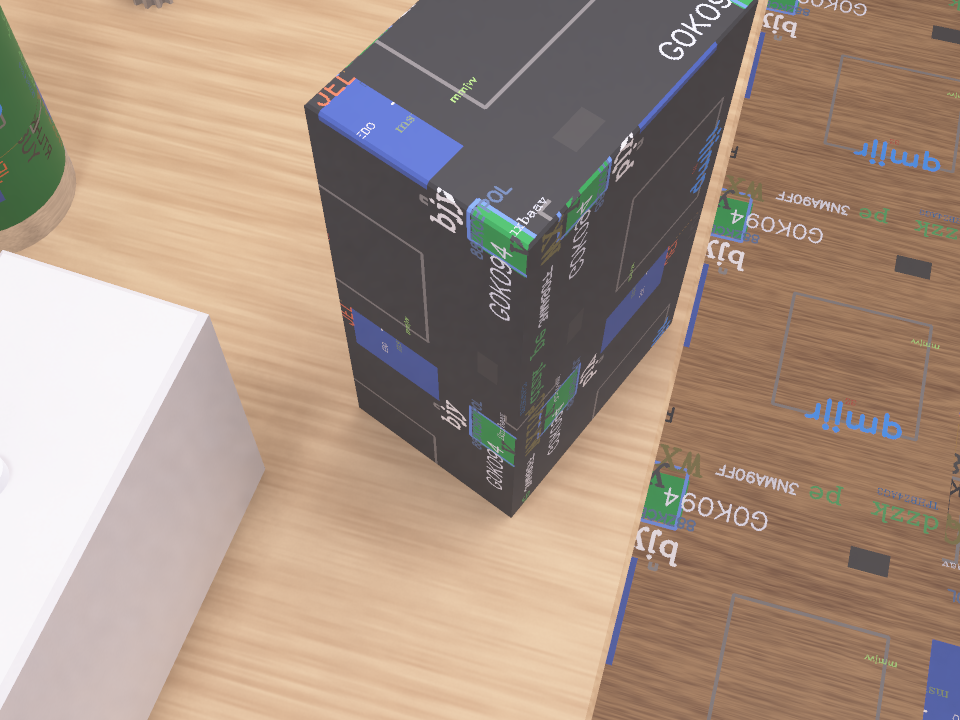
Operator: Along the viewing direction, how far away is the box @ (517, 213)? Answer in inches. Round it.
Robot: 11
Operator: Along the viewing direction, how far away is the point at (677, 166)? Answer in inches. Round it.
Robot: 14
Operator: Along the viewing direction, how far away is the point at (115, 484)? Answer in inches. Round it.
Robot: 12
